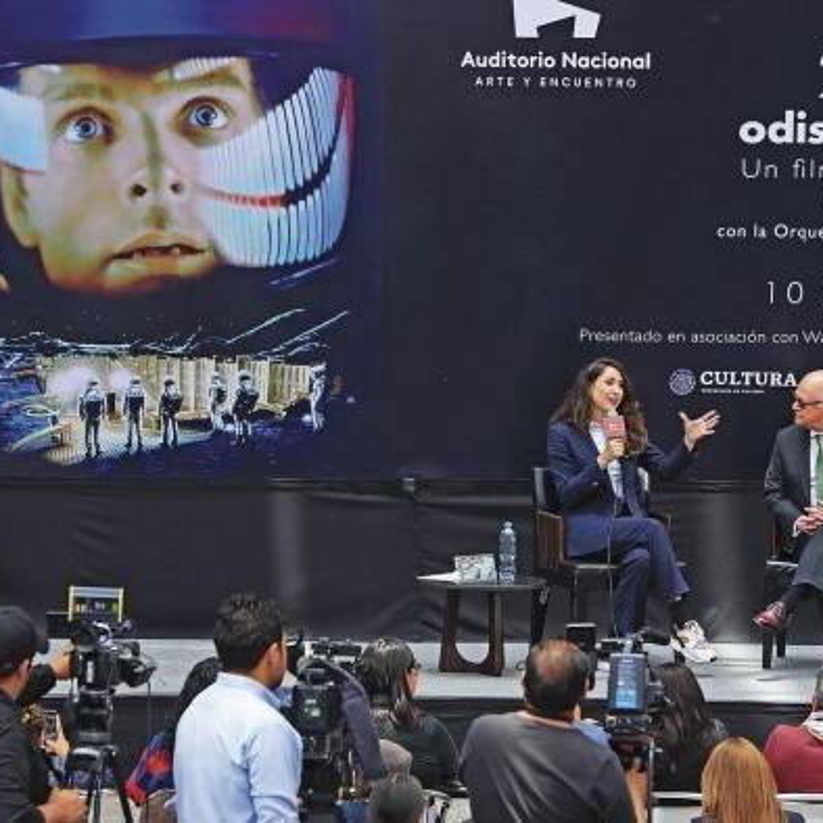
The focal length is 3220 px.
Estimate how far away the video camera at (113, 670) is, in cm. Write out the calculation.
Edges: (100, 621), (101, 747)
Actual size ≈ 31.0 cm
Size in the image = sqrt((101 - 100)^2 + (747 - 621)^2) = 126 px
Depth = focal length * actual size / size in the image = 3220 * 31.0 / 126 = 792.2 cm
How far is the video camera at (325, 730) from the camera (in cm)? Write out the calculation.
Edges: (315, 639), (348, 822)
Actual size ≈ 40.6 cm
Size in the image = sqrt((348 - 315)^2 + (822 - 639)^2) = 186 px
Depth = focal length * actual size / size in the image = 3220 * 40.6 / 186 = 702.9 cm
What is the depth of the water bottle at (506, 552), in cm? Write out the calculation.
Edges: (506, 520), (506, 584)
Actual size ≈ 25.3 cm
Size in the image = 584 - 520 = 64 px
Depth = focal length * actual size / size in the image = 3220 * 25.3 / 64 = 1272.9 cm
